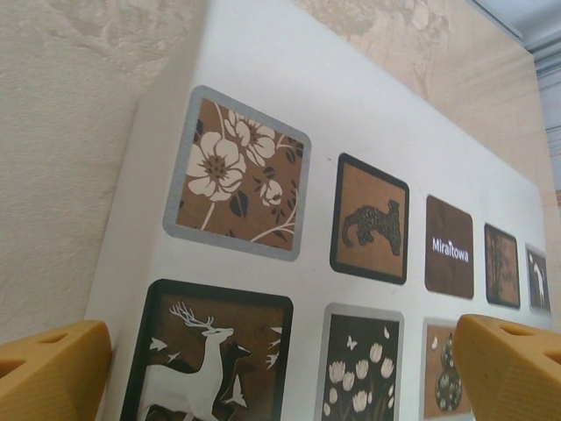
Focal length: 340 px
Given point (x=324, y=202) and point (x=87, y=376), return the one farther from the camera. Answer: point (x=324, y=202)
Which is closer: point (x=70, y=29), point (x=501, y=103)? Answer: point (x=70, y=29)
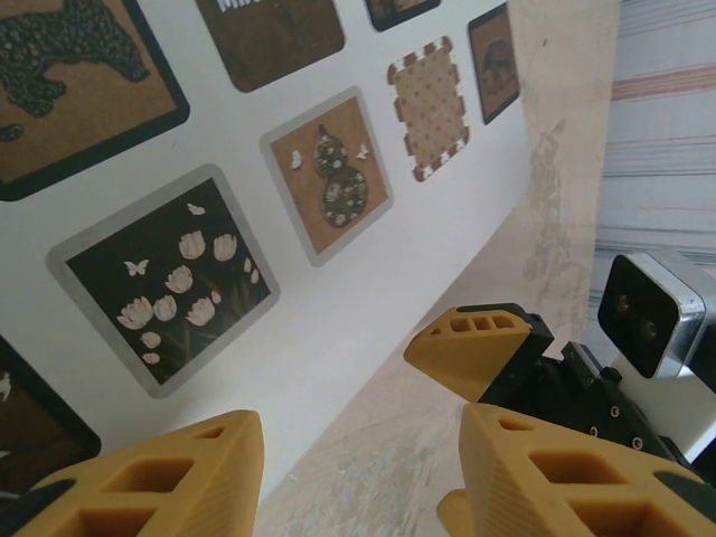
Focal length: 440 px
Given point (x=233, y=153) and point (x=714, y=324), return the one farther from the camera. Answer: point (x=714, y=324)
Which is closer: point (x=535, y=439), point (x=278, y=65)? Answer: point (x=535, y=439)
